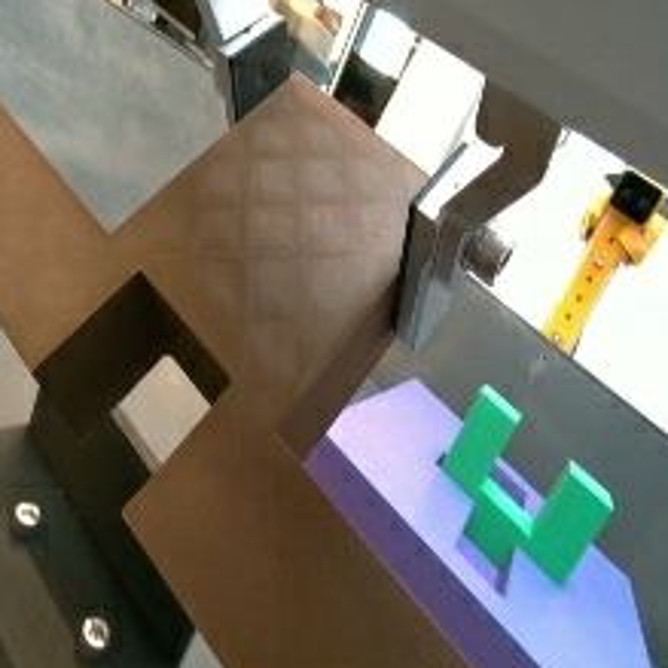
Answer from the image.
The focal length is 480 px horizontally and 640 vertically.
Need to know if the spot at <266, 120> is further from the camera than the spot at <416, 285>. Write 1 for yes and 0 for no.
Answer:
1
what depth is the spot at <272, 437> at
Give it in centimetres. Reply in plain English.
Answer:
In camera coordinates, the spot at <272, 437> has a depth of 10.0 cm.
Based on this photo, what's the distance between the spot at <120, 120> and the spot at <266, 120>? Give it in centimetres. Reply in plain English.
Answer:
Straight-line distance, the spot at <120, 120> to the spot at <266, 120>: 37.6 cm.
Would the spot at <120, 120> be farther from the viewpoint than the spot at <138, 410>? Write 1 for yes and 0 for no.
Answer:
1
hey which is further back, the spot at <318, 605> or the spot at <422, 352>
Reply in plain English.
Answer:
Of the spot at <318, 605> and the spot at <422, 352>, the more distant from the viewpoint is the spot at <422, 352>.
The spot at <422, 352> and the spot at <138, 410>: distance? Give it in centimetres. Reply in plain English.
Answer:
The vector from the spot at <422, 352> to the spot at <138, 410> has a length of 36.5 cm.
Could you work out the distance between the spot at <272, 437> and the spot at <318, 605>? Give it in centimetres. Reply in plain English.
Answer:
The Euclidean distance from the spot at <272, 437> to the spot at <318, 605> measures 2.7 cm.
